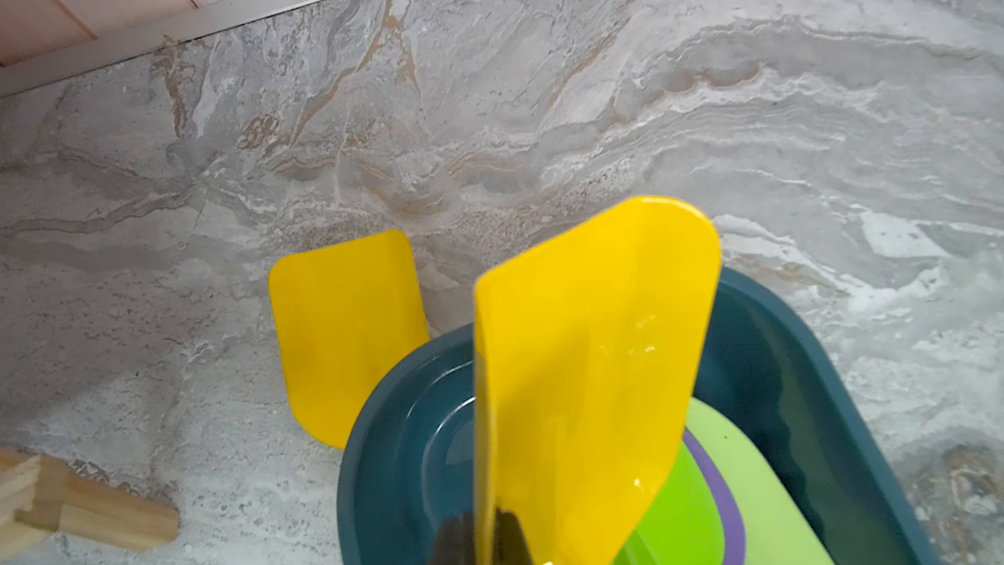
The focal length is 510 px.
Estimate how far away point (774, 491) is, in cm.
18.7
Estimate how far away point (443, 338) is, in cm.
17.3
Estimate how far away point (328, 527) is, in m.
0.22
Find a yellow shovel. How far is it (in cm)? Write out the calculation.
Position in the image: (346, 291)
Edge pixels: (281, 357), (427, 327)
Apparent span = sqrt((427 - 281)**2 + (357 - 327)**2) = 149 px
Physical span ~ 6.4 cm
Depth = focal length * physical span / apparent span = 510 * 6.4 / 149 = 21.9 cm
